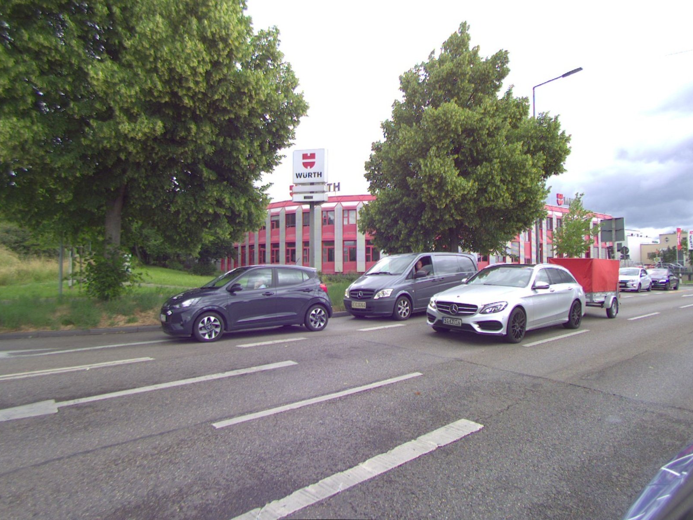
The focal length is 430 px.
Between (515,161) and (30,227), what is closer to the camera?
(30,227)

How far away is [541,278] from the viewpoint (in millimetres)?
9578

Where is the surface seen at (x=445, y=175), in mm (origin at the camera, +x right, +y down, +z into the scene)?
(3678, -3030, 16094)

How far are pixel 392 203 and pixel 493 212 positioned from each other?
4.56m

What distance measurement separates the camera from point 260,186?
1295cm

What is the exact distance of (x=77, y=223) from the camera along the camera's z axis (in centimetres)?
1296

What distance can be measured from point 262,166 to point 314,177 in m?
14.1

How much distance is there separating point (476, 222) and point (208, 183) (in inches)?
445

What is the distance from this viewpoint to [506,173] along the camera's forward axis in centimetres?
1728

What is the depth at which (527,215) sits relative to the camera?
21.4m

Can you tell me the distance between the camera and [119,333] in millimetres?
9609

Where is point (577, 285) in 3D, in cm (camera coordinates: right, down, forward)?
(535, 56, 1020)

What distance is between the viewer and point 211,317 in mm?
8195

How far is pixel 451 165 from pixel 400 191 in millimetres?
3012

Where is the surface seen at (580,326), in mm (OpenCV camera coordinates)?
(5299, 1461, 9986)

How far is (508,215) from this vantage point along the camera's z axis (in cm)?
2199

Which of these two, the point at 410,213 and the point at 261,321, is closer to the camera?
the point at 261,321

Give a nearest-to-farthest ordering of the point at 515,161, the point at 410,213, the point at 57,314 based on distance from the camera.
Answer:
the point at 57,314
the point at 515,161
the point at 410,213

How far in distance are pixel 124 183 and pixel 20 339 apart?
4.62 metres

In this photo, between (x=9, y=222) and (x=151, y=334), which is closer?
(x=151, y=334)

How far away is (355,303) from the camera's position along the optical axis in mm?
11799

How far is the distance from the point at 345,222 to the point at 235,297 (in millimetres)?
37107

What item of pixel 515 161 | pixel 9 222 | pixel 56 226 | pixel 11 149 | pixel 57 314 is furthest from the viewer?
pixel 515 161
